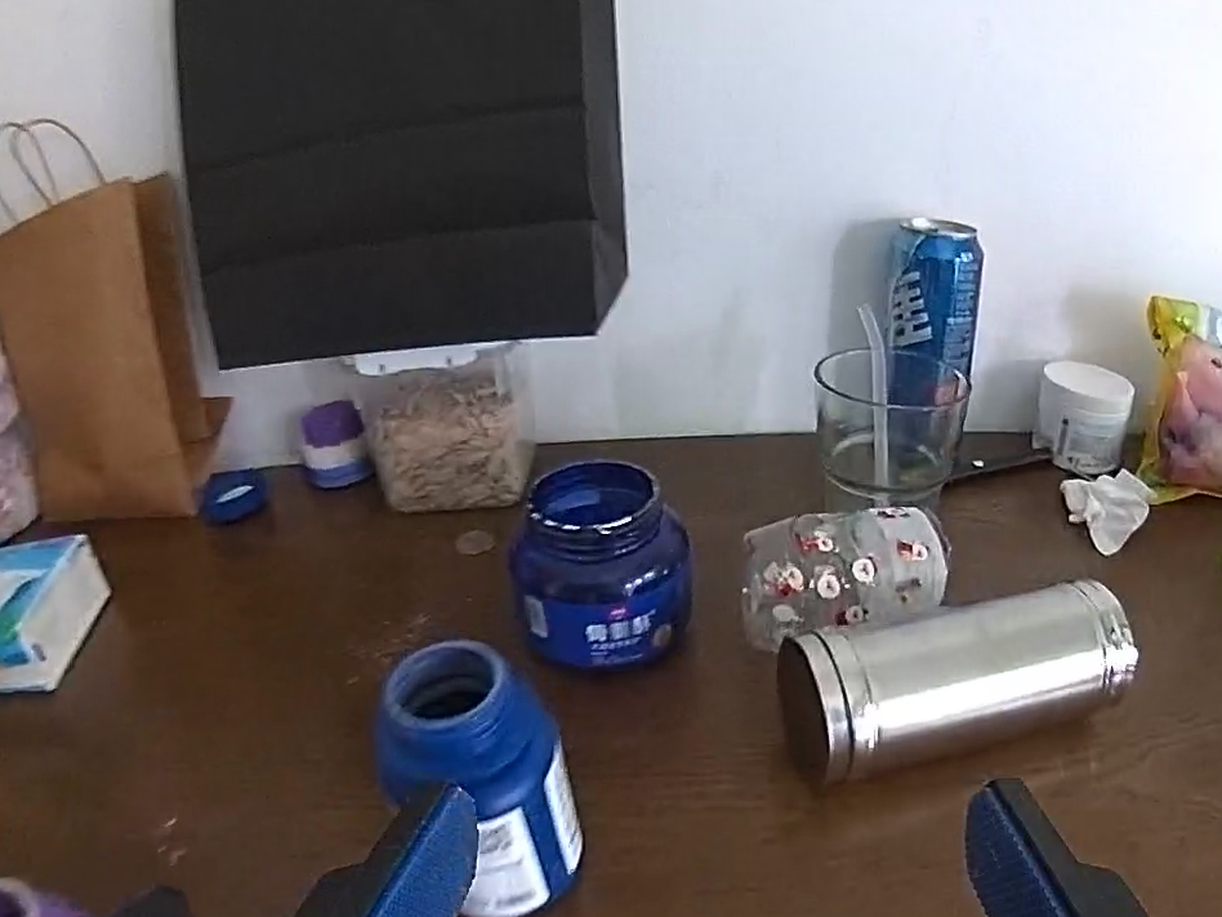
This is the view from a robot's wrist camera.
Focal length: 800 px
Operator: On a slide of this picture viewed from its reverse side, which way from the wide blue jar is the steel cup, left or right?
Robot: left
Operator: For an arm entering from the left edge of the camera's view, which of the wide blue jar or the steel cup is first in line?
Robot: the wide blue jar
